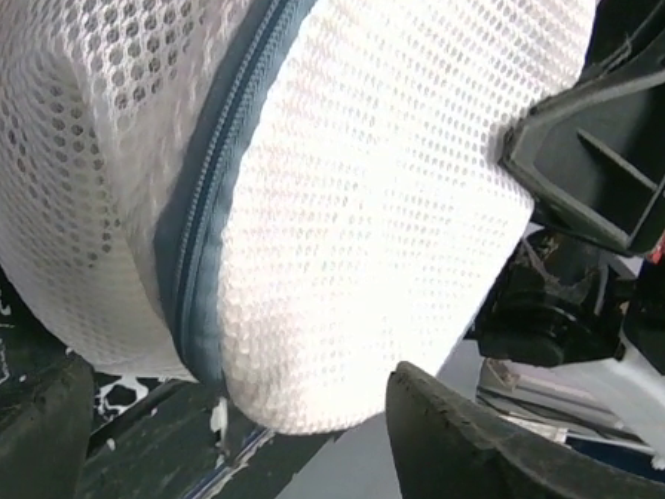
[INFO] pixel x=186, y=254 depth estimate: 4.8 inches
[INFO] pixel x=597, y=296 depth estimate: 16.6 inches
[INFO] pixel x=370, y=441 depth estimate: 20.4 inches
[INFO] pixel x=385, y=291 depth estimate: 7.3 inches
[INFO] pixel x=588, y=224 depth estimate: 9.7 inches
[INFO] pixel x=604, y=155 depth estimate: 9.5 inches
